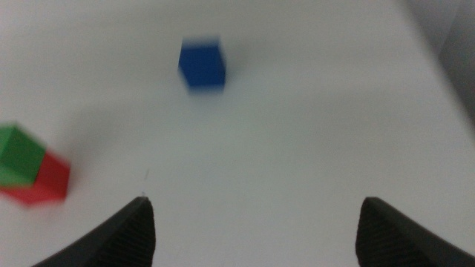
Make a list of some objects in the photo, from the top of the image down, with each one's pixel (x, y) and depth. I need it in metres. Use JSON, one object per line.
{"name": "blue block", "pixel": [202, 66], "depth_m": 0.422}
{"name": "green block", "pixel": [21, 156], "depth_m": 0.333}
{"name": "red block", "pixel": [50, 183], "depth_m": 0.372}

